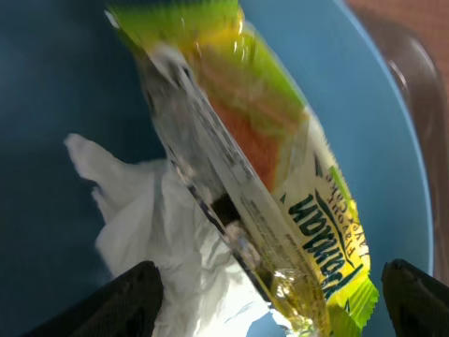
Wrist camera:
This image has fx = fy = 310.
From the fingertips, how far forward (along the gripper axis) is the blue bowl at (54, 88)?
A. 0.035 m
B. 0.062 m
A. 0.035 m
